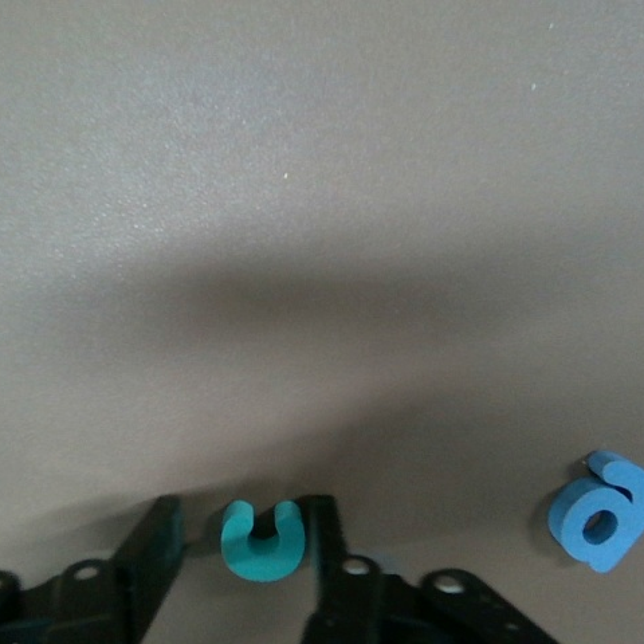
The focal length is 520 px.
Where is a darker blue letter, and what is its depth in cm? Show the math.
Position in the image: (603, 511)
Edge pixels: (568, 553), (638, 466)
Size in the image = sqrt((638 - 568)^2 + (553 - 466)^2) = 112 px
Real size ≈ 3.3 cm
Distance = focal length * real size / size in the image = 520 * 3.3 / 112 = 15.3 cm
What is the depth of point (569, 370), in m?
0.152
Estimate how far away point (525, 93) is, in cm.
13.9
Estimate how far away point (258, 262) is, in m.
0.143
